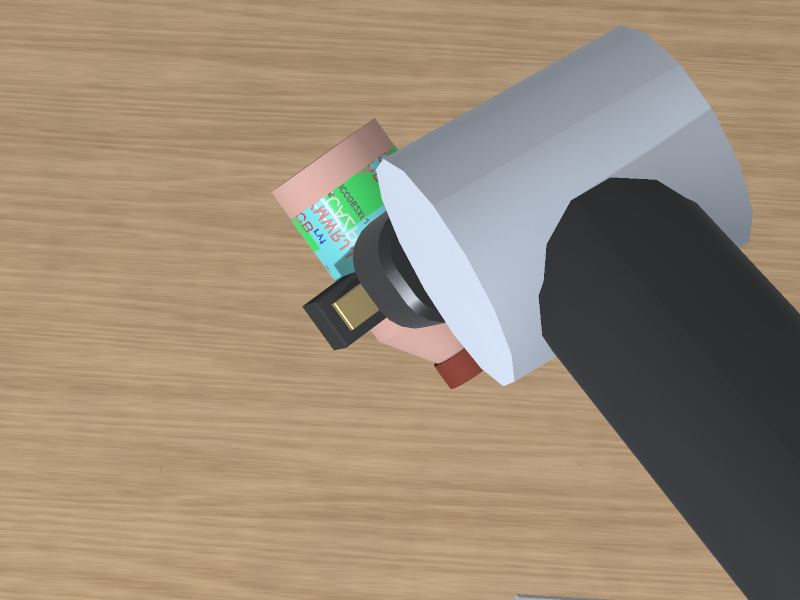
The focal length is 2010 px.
What is the depth value of the spot at 658,425? Use m. Number only. 0.60
What is the depth value of the spot at 618,324? Use m. Number only. 0.61
What is the depth value of the spot at 291,391? Use m. Number only. 1.90
What is the depth value of the spot at 588,130? Use m. Number only. 0.65
What is the depth value of the spot at 333,358? Use m. Number only. 1.91
What is the depth value of the spot at 670,30? Use m. Number only. 2.03
